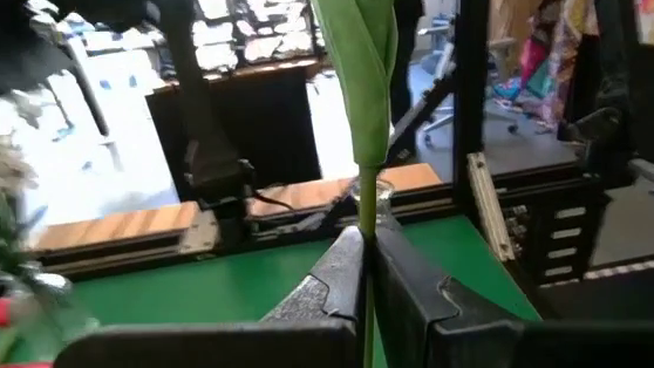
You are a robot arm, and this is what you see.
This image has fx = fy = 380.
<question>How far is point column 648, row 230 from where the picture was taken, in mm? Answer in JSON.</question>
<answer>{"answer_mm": 1692}</answer>
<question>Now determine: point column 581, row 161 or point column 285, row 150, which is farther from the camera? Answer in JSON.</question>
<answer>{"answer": "point column 285, row 150"}</answer>
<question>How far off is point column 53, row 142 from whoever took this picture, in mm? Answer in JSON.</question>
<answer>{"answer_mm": 3916}</answer>
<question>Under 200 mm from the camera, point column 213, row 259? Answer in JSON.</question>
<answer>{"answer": false}</answer>
